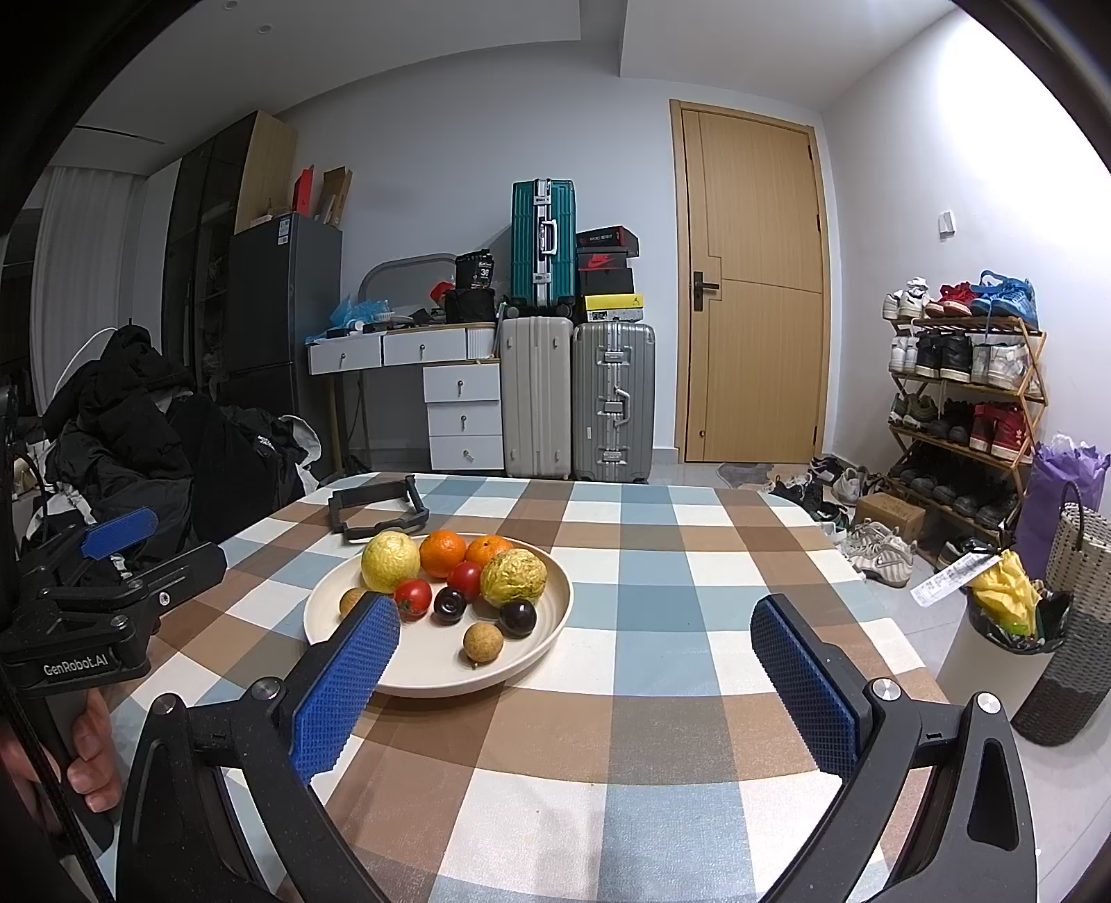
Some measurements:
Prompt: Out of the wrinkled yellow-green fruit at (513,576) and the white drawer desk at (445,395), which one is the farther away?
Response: The white drawer desk

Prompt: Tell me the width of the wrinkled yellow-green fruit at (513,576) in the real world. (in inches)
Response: Approximately 1.9 in

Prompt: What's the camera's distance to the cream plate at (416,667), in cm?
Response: Approximately 23.8 cm

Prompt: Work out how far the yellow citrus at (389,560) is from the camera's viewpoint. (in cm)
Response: Approximately 29.8 cm

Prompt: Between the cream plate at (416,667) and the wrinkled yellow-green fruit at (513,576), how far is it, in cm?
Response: Approximately 9.1 cm

